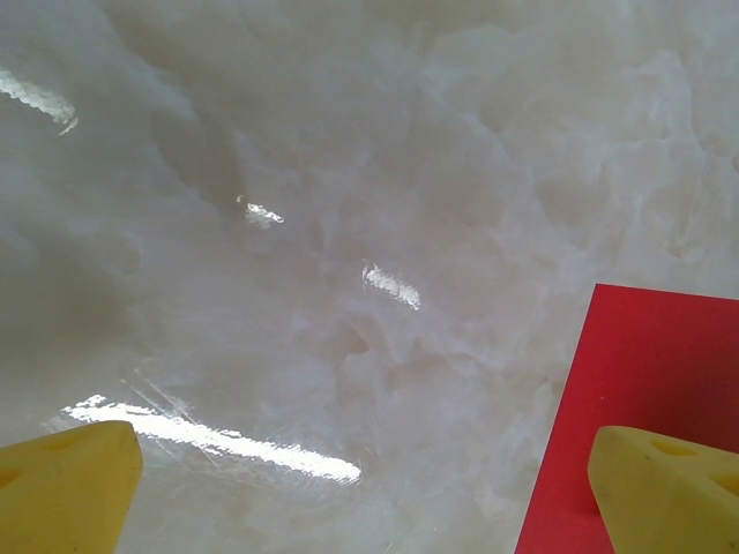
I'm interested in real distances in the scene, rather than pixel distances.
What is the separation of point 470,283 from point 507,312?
0.069 ft

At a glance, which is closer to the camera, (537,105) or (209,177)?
(209,177)

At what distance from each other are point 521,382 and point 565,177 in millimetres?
77

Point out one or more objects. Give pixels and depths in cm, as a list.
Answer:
- marbled desk [325, 208]: 12.5 cm

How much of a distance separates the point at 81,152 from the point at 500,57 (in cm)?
11.5

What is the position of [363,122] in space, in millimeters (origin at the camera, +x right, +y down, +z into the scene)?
(0, -43, 123)

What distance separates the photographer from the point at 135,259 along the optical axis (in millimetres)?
111

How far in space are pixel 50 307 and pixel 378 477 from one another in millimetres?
114

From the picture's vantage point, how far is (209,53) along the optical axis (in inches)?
4.12

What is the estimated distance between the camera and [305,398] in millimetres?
140

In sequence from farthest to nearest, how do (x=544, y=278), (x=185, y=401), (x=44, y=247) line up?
(x=544, y=278) > (x=185, y=401) > (x=44, y=247)

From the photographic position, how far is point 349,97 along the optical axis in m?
0.120

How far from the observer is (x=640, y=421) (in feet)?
0.581

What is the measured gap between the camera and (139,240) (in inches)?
4.33

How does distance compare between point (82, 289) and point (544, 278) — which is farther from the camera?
point (544, 278)

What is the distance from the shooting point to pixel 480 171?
0.141 metres

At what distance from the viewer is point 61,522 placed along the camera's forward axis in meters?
0.072

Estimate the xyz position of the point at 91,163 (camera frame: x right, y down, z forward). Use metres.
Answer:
(-0.061, -0.027, 0.102)
